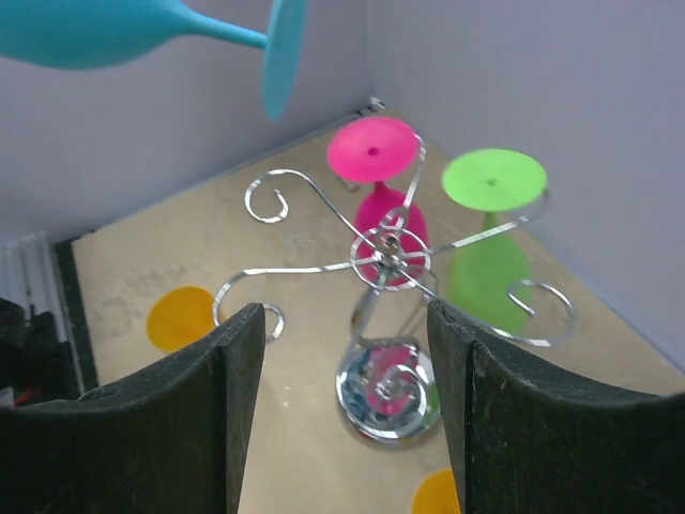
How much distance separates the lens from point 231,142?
2.894 feet

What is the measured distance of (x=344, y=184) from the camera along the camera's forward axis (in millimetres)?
803

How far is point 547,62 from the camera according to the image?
53.7 centimetres

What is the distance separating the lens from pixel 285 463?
0.533 metres

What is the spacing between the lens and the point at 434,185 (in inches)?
30.85

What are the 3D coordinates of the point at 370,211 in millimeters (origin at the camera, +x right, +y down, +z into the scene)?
(20, -49, 407)

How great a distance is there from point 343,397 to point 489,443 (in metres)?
0.490

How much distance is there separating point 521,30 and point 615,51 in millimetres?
135

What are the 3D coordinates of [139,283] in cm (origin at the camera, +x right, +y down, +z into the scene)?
(-35.8, 3.5, 71.2)

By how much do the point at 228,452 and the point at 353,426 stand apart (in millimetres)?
477

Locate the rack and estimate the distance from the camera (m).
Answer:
(391, 254), 0.304 m

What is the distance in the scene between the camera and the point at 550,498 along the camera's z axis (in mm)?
66

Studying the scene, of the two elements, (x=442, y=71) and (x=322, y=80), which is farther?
(x=322, y=80)

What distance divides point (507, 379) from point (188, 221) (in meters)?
0.784

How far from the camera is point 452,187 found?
322 mm

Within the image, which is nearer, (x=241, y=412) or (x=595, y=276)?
(x=241, y=412)

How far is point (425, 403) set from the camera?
544 millimetres

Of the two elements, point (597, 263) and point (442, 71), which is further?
point (442, 71)
